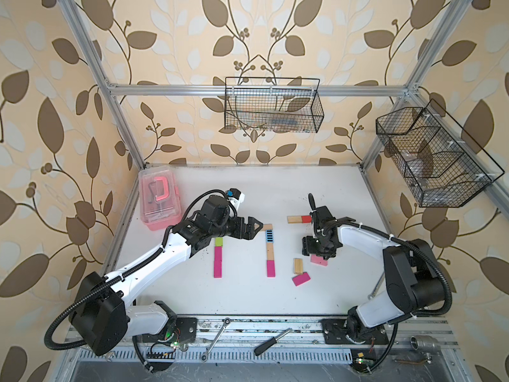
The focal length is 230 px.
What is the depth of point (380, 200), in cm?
115.2
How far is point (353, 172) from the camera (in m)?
1.21
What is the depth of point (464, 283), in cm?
71.4
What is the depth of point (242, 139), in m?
1.14
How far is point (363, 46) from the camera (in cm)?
82.4
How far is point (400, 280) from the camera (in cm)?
46.0
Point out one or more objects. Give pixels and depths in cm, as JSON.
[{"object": "blue striped block", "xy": [270, 235], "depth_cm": 95.6}, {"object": "natural wood block upright", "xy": [269, 246], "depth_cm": 93.5}, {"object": "black handled screwdriver", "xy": [266, 345], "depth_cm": 72.2}, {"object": "metal pipe fitting", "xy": [422, 343], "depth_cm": 69.4}, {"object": "small natural wood block", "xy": [297, 262], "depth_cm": 88.6}, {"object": "pink plastic storage box", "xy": [160, 205], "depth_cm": 96.9}]
